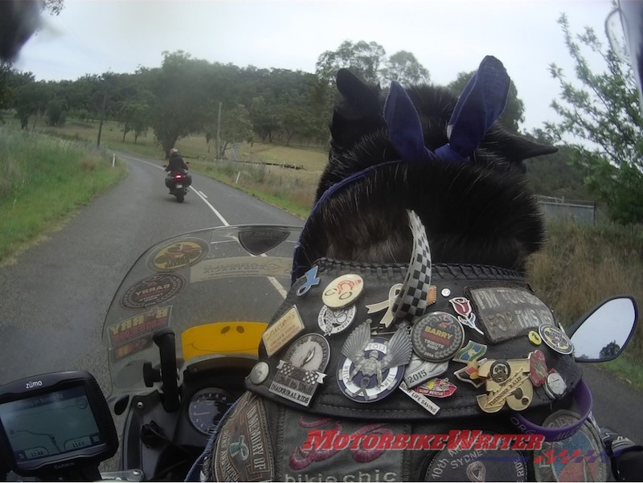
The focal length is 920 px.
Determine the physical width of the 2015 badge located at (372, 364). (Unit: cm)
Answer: 5.6
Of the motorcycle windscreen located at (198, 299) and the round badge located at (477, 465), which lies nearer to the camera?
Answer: round badge
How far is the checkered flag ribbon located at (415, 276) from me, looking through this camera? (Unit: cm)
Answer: 76.7
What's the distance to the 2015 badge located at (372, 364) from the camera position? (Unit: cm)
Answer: 75.6
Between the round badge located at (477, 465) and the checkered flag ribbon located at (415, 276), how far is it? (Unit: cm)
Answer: 16.2
